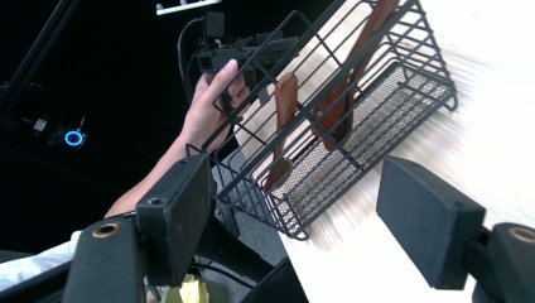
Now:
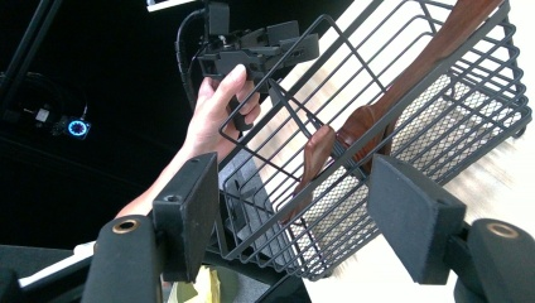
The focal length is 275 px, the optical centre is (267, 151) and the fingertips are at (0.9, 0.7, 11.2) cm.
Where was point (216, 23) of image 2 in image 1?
[213, 27]
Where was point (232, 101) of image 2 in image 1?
[224, 93]
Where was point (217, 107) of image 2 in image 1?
[212, 97]
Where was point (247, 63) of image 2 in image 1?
[239, 58]
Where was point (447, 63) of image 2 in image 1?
[378, 35]
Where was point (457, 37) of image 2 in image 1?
[381, 14]
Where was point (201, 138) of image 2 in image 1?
[197, 125]
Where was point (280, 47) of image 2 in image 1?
[266, 46]
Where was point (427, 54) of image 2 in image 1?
[365, 31]
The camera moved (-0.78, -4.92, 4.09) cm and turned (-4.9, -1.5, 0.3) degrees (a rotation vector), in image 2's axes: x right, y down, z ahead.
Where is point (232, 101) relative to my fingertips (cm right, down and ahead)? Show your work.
In image 1: (224, 93)
Lens distortion: small
With the camera's turn undone = (224, 93) rotated by (4.9, 1.5, -0.3) degrees = (230, 68)
Disparity in y = 68 - 101 = -33 px
Pixels from centre = 68 - 151 = -83 px
Depth = (focal length × move down - pixels from centre × move ahead) / disparity = (275 × (-4.92) - (-83) × 4.09) / (-33) = (-1353 - (-339.47)) / (-33) = -1013.53 / (-33) = 30.7 cm
Right of the camera = (x - centre x) × depth / focal length = (232 - 267) × 30.7 / 275 = -3.9 cm
Down from the camera = (y - centre y) × depth / focal length = (101 - 151) × 30.7 / 275 = -5.6 cm
Offset = (right, down, depth) - fingertips = (-3.9, -5.6, 30.7) - (0.9, 0.7, 11.2) = (-4.8, -6.3, 19.5) cm
Between the fingers? no
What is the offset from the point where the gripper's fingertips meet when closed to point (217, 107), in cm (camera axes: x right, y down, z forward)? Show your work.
In image 1: (212, 97)
Lens distortion: small
With the camera's turn undone = (212, 97) rotated by (4.9, 1.5, -0.3) degrees = (218, 73)
Disparity in y = 73 - 107 = -34 px
Pixels from centre = 73 - 151 = -78 px
Depth = (focal length × move down - pixels from centre × move ahead) / disparity = (275 × (-4.92) - (-78) × 4.09) / (-34) = (-1353 - (-319.02)) / (-34) = -1033.98 / (-34) = 30.4 cm
Right of the camera = (x - centre x) × depth / focal length = (217 - 267) × 30.4 / 275 = -5.5 cm
Down from the camera = (y - centre y) × depth / focal length = (107 - 151) × 30.4 / 275 = -4.9 cm
Offset = (right, down, depth) - fingertips = (-5.5, -4.9, 30.4) - (0.9, 0.7, 11.2) = (-6.4, -5.6, 19.2) cm
Between the fingers? no
